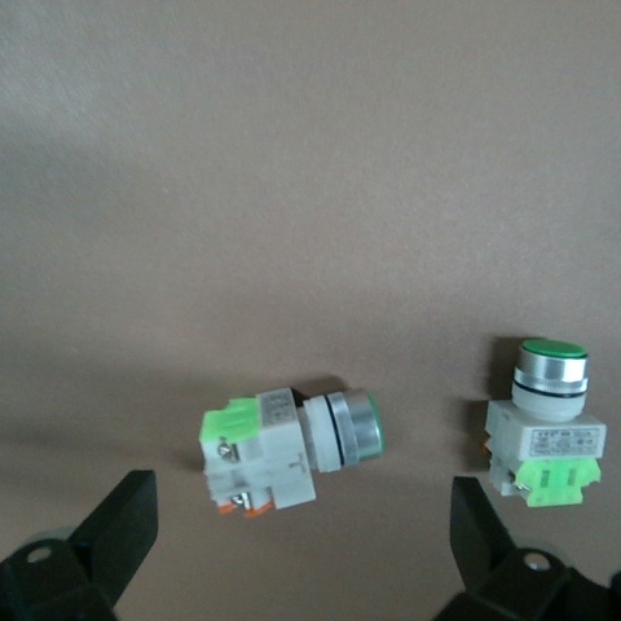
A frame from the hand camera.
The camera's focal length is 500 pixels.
lateral/vertical alignment correction for the green button at (x=537, y=346)
Reply in plain English.
It needs 9.3cm to the right and 4.6cm up.
How much farther forward along the gripper's axis is the green button at (x=537, y=346) than the fingertips? Reply in plain English.
4.6cm or so.
